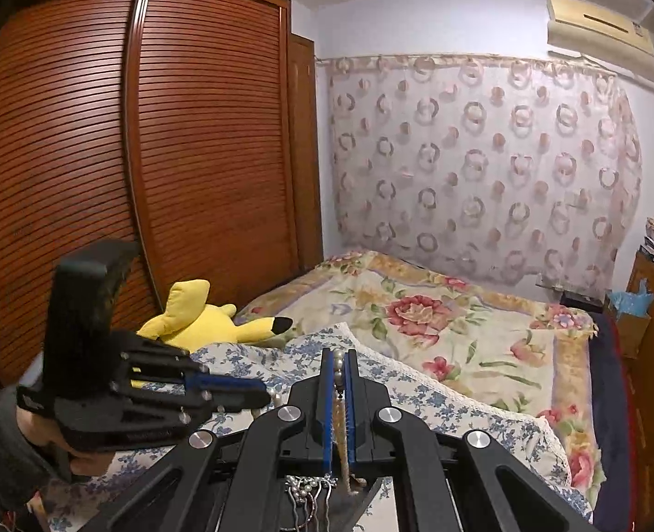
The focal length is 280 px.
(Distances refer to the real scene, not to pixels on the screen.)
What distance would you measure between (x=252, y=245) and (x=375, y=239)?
1260 millimetres

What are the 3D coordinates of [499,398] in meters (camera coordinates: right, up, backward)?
(0.475, -0.358, -0.615)

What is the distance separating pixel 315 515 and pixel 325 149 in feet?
7.539

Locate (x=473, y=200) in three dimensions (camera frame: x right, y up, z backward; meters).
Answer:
(0.966, 0.452, -1.680)

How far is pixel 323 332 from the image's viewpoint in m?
0.878

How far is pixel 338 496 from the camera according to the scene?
229 millimetres

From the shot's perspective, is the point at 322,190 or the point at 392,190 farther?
the point at 322,190

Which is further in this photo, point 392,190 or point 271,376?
point 392,190

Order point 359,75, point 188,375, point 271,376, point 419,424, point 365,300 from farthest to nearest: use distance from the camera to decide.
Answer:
point 359,75 → point 365,300 → point 271,376 → point 188,375 → point 419,424

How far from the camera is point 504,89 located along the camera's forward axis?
1.276 metres

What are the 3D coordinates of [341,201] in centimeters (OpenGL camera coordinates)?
(11.7, 53.1, -228.0)

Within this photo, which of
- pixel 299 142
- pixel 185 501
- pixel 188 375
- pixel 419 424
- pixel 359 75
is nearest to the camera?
pixel 185 501

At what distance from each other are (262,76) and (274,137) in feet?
0.962

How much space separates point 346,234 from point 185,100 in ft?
5.791

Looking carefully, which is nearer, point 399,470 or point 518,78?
point 399,470

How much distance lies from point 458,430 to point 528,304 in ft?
2.559

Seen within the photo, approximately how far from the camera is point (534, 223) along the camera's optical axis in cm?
146.6

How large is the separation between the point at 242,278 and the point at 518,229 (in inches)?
66.32

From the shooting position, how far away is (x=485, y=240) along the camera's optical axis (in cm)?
171.4

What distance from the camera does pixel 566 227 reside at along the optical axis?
1322 millimetres

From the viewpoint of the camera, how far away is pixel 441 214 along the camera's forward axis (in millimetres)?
1847

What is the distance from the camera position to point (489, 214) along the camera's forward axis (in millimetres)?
1646

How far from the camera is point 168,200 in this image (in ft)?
2.667
